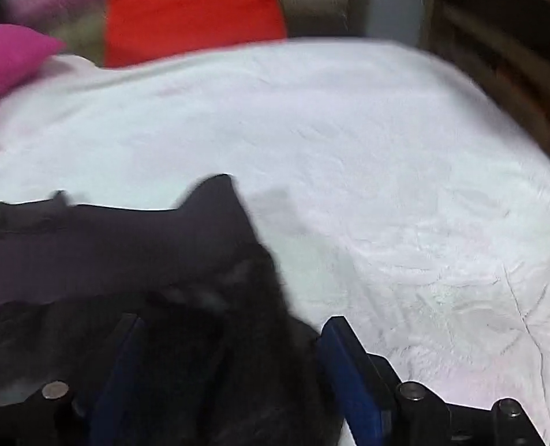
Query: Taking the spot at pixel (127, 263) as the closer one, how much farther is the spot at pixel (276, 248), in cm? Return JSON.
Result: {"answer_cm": 5.2}
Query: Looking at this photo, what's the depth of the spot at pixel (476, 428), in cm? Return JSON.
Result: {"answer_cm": 6.7}
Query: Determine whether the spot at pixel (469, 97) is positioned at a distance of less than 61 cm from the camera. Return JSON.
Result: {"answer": true}
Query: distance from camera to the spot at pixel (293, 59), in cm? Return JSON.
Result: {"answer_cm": 52.8}
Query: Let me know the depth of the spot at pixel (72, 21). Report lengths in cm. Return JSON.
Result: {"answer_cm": 74.0}
